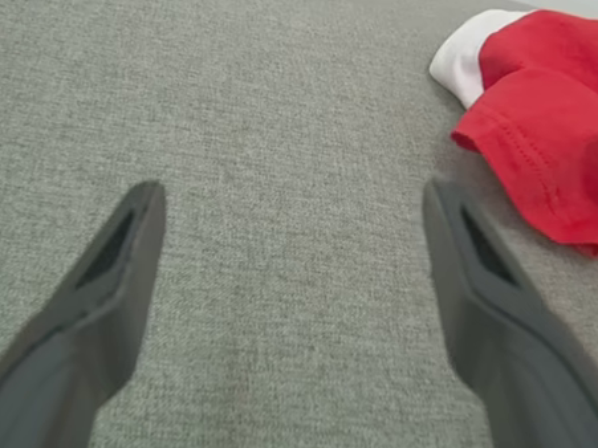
Question: depth of pixel column 577, row 253
A) 112 millimetres B) 245 millimetres
Answer: B)

Question: How far is pixel column 577, row 253 away from pixel column 3, row 117?
A) 102 millimetres B) 207 millimetres
Answer: B)

Question: i need the depth for pixel column 3, row 117
A) 203 millimetres B) 299 millimetres
Answer: A)

Question: Estimate how far from the lens pixel column 475, row 296 is.
A) 38 millimetres B) 82 millimetres
Answer: B)

Question: Give me the range from the camera to pixel column 40, row 56.
A) 72 millimetres B) 128 millimetres C) 227 millimetres D) 404 millimetres
Answer: C)

Question: For this image, determine the depth of pixel column 251, row 102.
A) 172 millimetres B) 244 millimetres C) 121 millimetres D) 85 millimetres
Answer: B)

